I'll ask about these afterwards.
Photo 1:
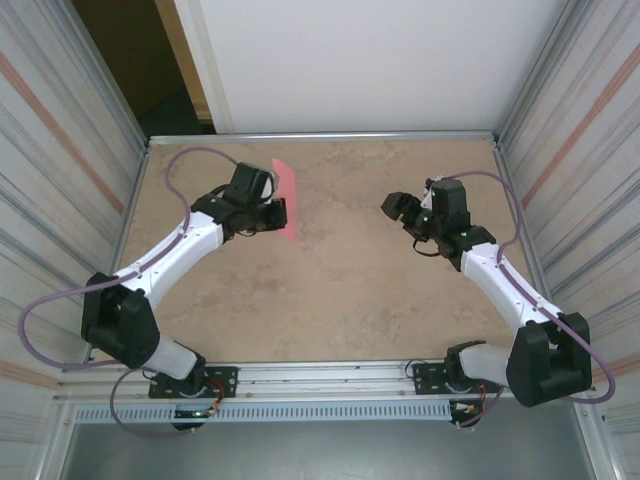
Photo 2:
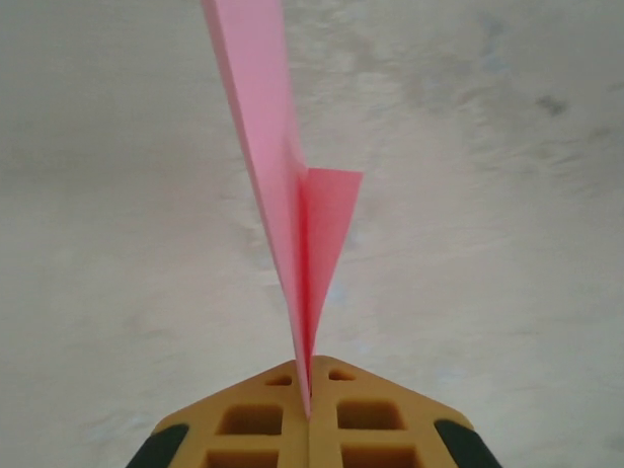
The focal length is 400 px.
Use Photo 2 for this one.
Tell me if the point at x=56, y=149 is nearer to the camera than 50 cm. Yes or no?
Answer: Yes
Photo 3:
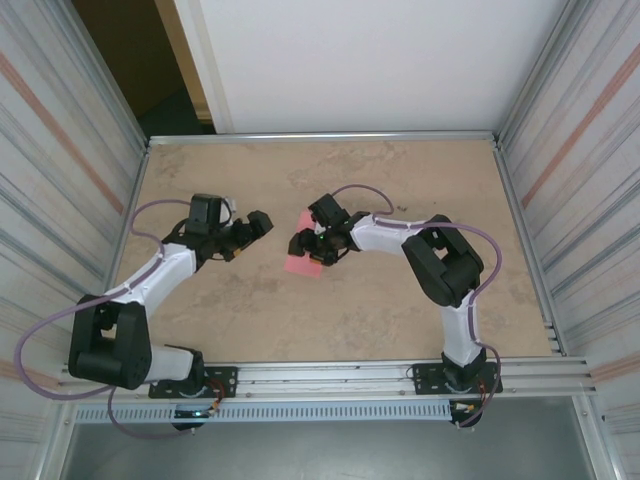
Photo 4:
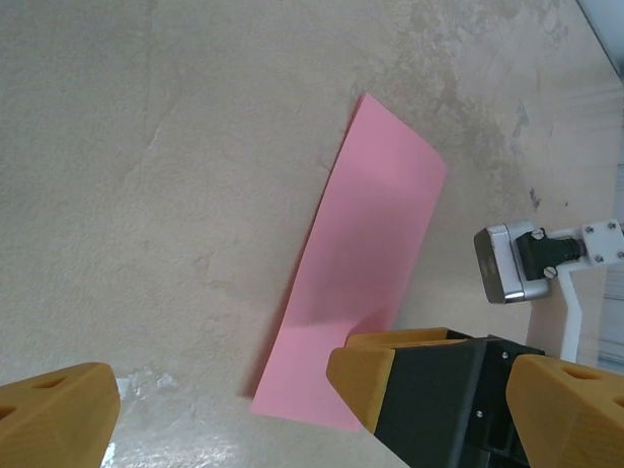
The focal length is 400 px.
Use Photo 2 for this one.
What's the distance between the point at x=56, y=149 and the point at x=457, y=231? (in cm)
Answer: About 28.3 cm.
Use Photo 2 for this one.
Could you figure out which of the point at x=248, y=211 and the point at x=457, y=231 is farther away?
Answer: The point at x=457, y=231 is the farther one.
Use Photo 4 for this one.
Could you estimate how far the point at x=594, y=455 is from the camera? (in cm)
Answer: Roughly 6.9 cm from the viewpoint.
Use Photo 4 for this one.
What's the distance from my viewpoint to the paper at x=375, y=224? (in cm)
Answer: I'd say 26.5 cm.
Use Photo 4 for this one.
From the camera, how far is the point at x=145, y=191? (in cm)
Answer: Roughly 16.7 cm from the viewpoint.
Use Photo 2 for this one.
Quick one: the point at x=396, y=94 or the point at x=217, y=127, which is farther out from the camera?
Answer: The point at x=396, y=94 is the farther one.
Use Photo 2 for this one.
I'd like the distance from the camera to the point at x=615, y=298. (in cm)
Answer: About 37.2 cm.
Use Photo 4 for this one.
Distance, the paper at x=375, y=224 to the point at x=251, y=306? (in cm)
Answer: About 10.5 cm apart.
